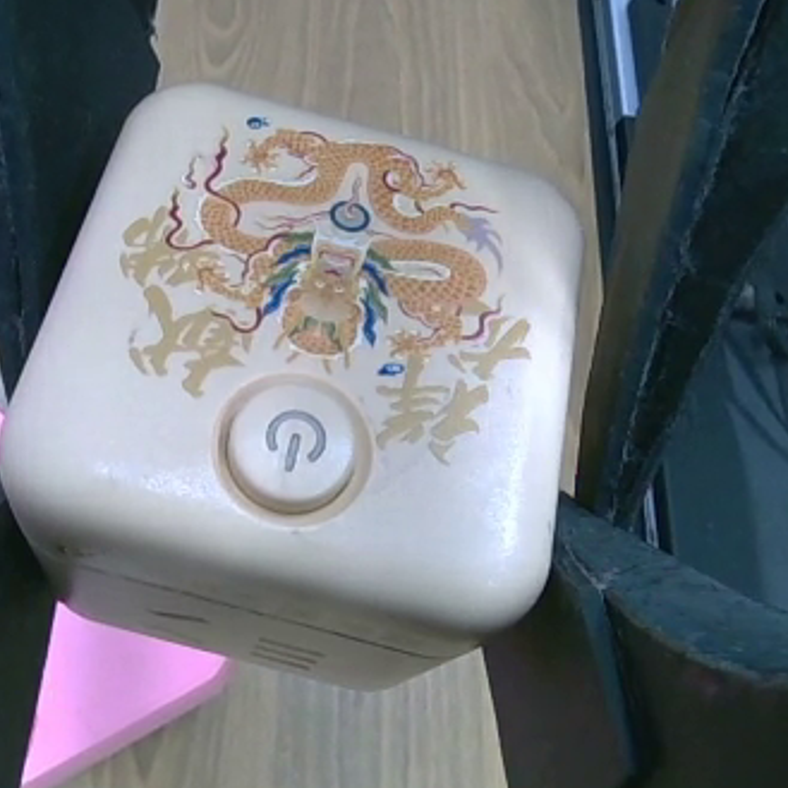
Quick check: width of the round power button at (293, 429)? [centimetres]
1.3 centimeters.
Report the point-to-point distance between the round power button at (293, 429) and the pink power strip at (113, 686).
[a] 2.1 centimeters [b] 10.0 centimeters [c] 21.5 centimeters [d] 4.6 centimeters
c
which of the pink power strip at (113, 686) and the round power button at (293, 429) does the camera see from farther away
[a] the round power button [b] the pink power strip
b
